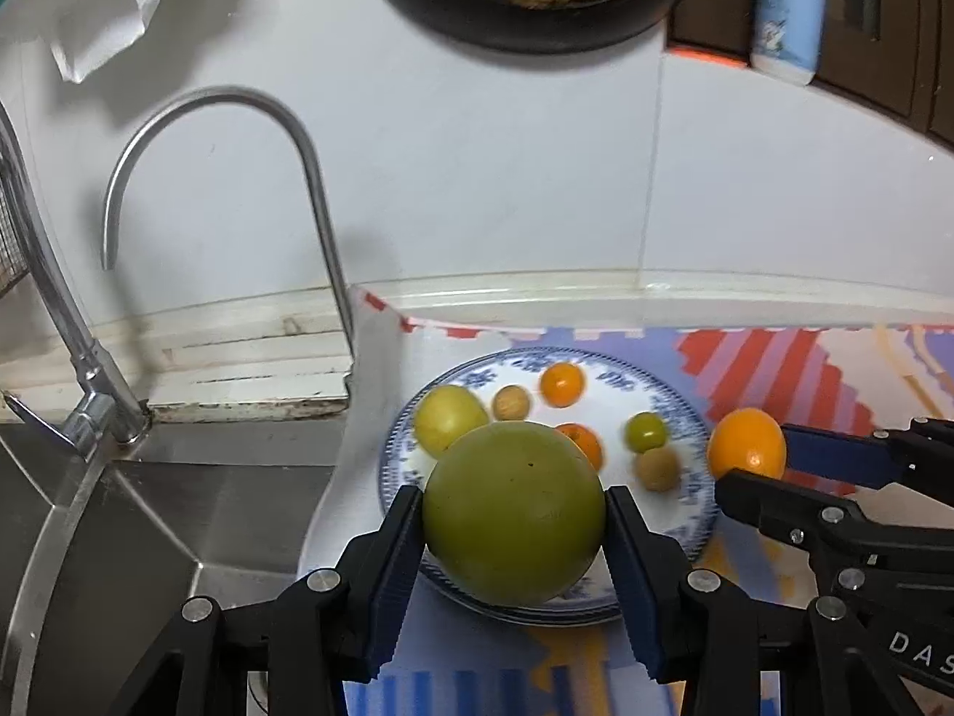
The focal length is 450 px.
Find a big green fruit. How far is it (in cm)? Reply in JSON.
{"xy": [515, 512], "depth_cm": 9.3}
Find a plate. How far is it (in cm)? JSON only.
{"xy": [693, 522], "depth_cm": 23.8}
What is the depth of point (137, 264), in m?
0.31
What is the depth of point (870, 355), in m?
0.37
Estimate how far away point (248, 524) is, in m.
0.27
